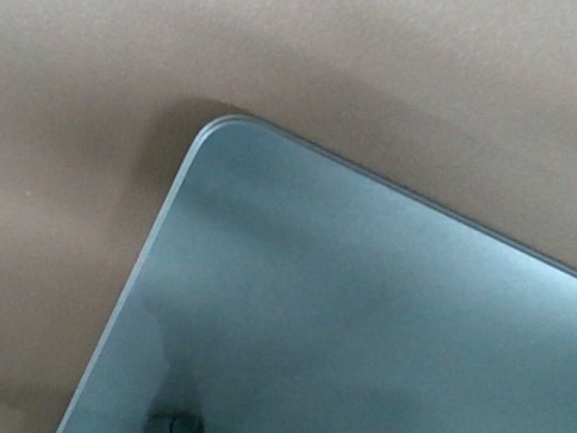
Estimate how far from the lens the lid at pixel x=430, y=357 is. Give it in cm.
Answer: The lid at pixel x=430, y=357 is at a depth of 16.0 cm.
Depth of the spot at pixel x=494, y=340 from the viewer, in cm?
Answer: Measured from the camera, the spot at pixel x=494, y=340 is 16.1 cm away.
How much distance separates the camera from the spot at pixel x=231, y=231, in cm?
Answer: The spot at pixel x=231, y=231 is at a depth of 14.4 cm.
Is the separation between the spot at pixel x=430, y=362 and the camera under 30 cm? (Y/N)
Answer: Y
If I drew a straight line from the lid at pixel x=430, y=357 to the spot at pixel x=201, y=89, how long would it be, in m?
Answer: The estimated distance from the spot at pixel x=201, y=89 to the lid at pixel x=430, y=357 is 0.082 m.
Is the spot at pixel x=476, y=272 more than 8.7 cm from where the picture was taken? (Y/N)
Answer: Y
